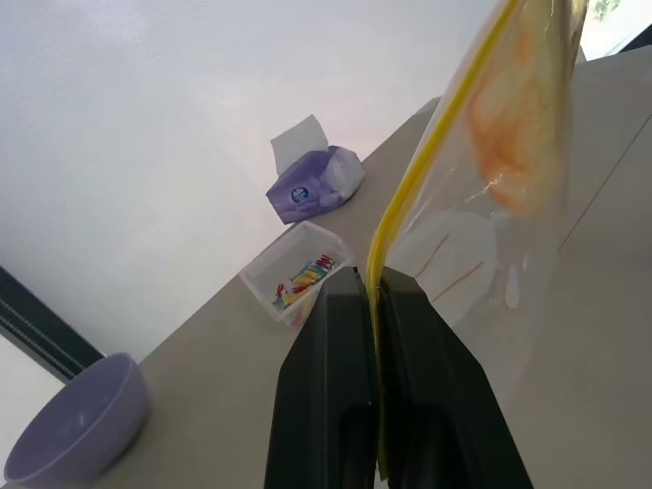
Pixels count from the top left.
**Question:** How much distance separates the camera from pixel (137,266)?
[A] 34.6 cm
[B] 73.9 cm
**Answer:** [B] 73.9 cm

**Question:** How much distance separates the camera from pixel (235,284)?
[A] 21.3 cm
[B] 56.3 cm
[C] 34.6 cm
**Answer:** [B] 56.3 cm

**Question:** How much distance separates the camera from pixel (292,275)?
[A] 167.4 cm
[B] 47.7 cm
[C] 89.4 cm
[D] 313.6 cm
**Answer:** [B] 47.7 cm

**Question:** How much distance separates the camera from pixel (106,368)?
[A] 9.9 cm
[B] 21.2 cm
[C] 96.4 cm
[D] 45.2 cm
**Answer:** [D] 45.2 cm

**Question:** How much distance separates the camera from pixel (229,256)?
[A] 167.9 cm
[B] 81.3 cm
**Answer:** [B] 81.3 cm

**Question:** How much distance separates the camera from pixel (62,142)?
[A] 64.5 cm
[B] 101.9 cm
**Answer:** [A] 64.5 cm

